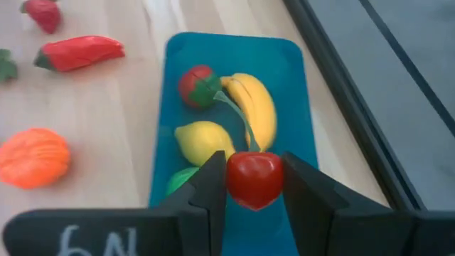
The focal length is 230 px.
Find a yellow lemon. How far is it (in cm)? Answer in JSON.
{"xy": [202, 141], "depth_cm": 20.4}
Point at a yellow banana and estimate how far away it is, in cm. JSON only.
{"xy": [257, 107], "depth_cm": 23.0}
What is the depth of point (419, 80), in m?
1.359
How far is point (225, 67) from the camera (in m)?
0.245
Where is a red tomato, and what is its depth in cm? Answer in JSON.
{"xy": [197, 84], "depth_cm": 22.1}
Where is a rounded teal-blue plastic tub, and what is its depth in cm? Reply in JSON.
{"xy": [295, 107], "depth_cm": 22.0}
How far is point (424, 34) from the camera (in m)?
1.477
